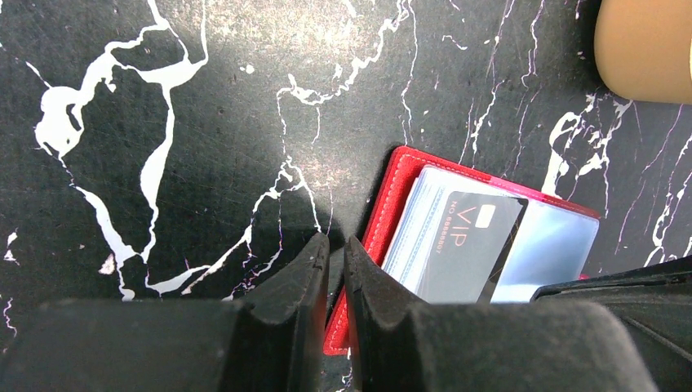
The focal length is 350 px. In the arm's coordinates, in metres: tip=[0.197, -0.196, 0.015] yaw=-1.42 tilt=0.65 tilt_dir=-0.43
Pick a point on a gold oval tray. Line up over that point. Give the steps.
Gold oval tray: at (645, 49)
Spot straight below the gripper: (331, 238)
Error right in the image: about 0.129 m
Error up in the image: about 0.077 m
Image right, in the arm's axes = (cos(yaw), sin(yaw)) = (cos(-1.42), sin(-1.42)) = (0.150, -0.989)
Image up, in the arm's axes = (-sin(yaw), cos(yaw)) = (0.989, 0.150)
Move = error right * image right + error up * image up = 0.129 * (0.150, -0.989) + 0.077 * (0.989, 0.150) = (0.096, -0.116) m
Target = tip + move = (0.197, -0.196) + (0.096, -0.116) = (0.293, -0.312) m
Length of the move = sqrt(0.096^2 + (-0.116)^2) = 0.151 m
Lined up before moving (within 0.02 m)? 0.151 >= 0.02, so no
